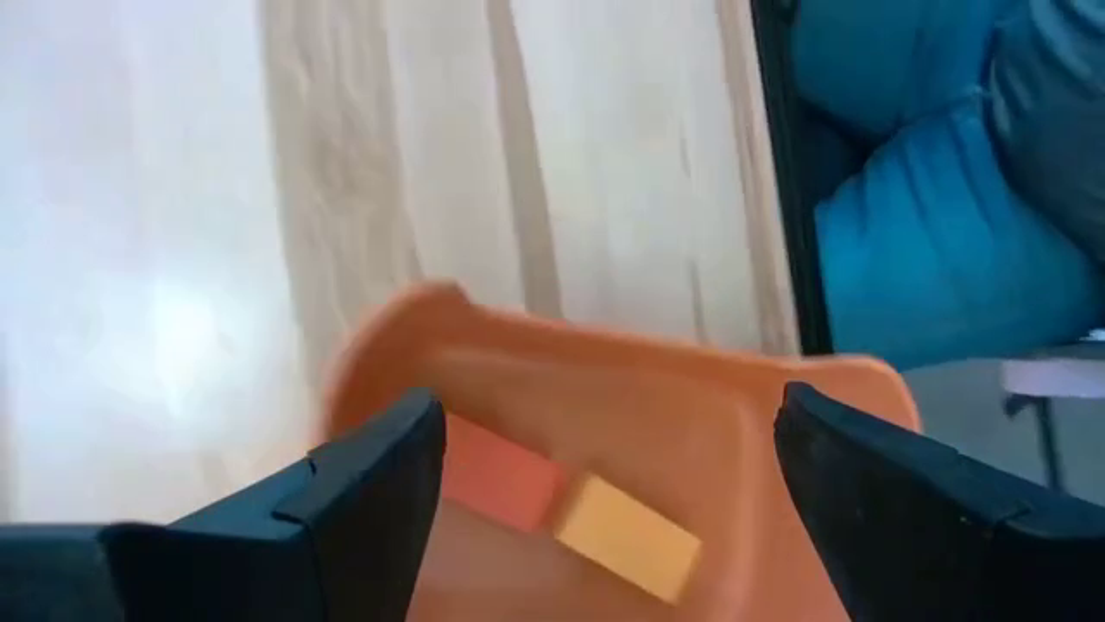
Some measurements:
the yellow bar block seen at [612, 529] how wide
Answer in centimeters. That'd be about 2.9 centimeters.
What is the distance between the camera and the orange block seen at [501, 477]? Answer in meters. 0.219 meters from the camera.
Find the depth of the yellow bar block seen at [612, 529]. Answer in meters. That's 0.234 meters.
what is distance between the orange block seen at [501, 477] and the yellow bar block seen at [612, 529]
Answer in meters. I get 0.054 meters.
